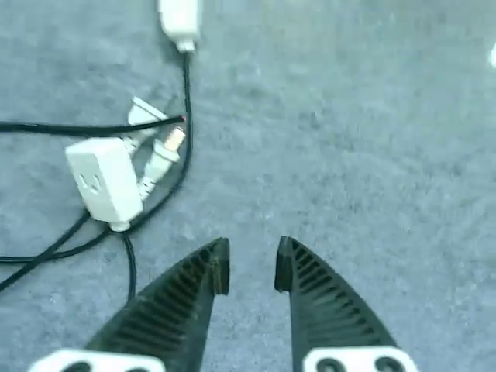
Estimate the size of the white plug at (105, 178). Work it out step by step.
Actual size ~ 5.8 cm
Endpoints: (91, 139), (125, 230)
Size in pixels = sqrt((125 - 91)**2 + (230 - 139)**2) = 97 px
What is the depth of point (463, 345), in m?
0.259
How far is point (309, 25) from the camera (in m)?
0.240
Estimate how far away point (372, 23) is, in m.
0.245
